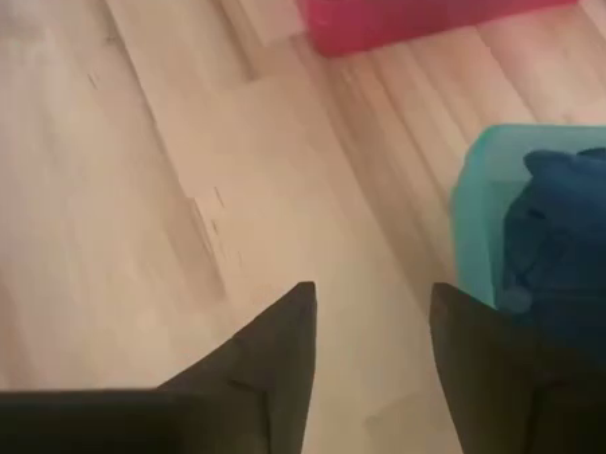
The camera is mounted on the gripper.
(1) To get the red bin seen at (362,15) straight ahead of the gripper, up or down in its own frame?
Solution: up
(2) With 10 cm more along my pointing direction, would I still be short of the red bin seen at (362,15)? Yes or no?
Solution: yes
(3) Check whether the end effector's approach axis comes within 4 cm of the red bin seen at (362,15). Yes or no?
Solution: no
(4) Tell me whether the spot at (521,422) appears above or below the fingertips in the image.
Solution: below
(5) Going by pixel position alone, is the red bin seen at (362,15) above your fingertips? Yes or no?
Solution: yes
